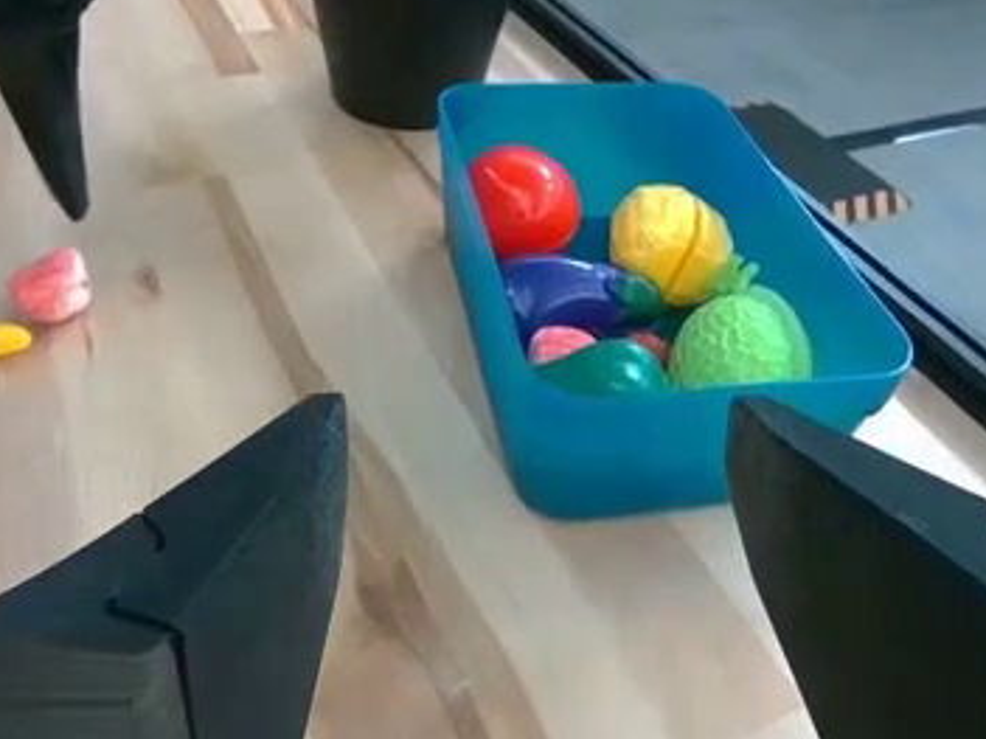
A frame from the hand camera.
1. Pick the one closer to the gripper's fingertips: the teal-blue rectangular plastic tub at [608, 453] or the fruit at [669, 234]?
the teal-blue rectangular plastic tub
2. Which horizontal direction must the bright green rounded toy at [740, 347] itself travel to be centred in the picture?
left
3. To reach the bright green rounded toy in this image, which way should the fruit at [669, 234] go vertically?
down
